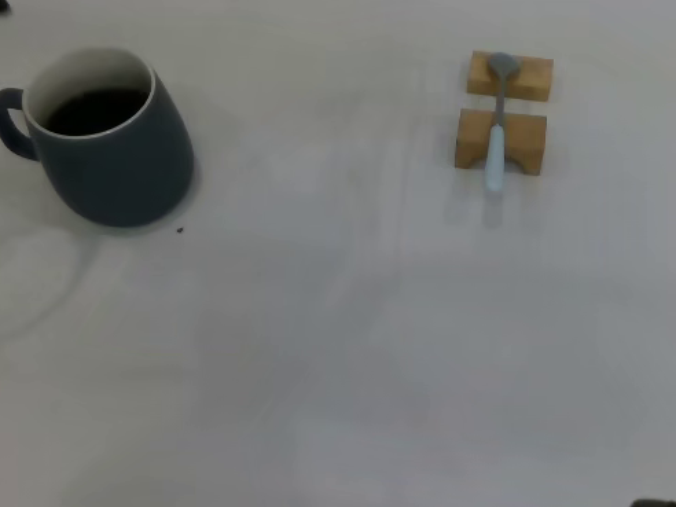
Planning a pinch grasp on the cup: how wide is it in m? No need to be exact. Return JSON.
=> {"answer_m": 0.09}
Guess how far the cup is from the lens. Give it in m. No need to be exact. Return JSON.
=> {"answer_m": 0.50}
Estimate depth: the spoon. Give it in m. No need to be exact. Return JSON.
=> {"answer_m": 0.55}
